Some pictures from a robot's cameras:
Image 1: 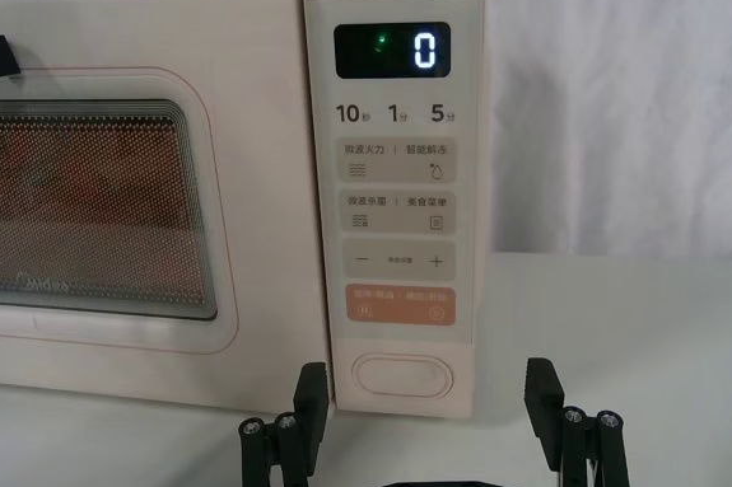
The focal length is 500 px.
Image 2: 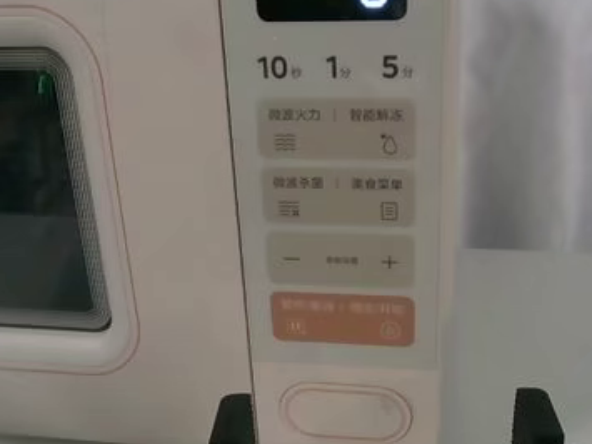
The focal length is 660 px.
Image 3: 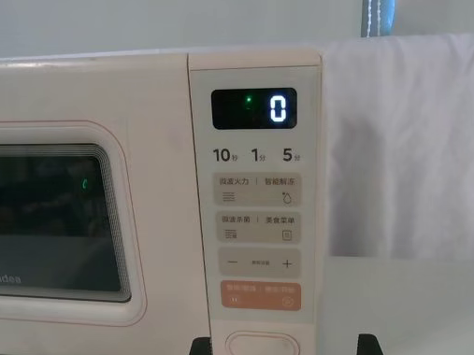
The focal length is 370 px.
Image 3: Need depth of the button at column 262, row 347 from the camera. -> Roughly 28.3 centimetres
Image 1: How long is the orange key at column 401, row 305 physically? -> Roughly 5.9 centimetres
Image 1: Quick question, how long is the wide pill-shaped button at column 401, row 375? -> Roughly 5.6 centimetres
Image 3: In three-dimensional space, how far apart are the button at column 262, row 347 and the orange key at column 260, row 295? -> Roughly 4.6 centimetres
